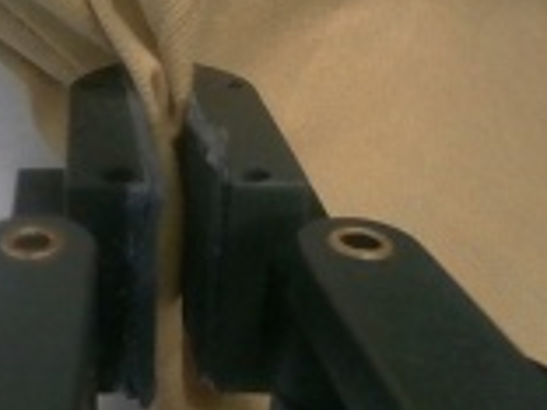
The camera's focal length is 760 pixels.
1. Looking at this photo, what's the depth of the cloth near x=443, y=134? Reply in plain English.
The cloth near x=443, y=134 has a depth from the camera of 170 millimetres.
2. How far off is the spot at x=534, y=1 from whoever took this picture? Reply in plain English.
The spot at x=534, y=1 lies at roughly 191 millimetres from the camera.
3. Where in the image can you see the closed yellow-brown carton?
The camera can't see the closed yellow-brown carton from here.
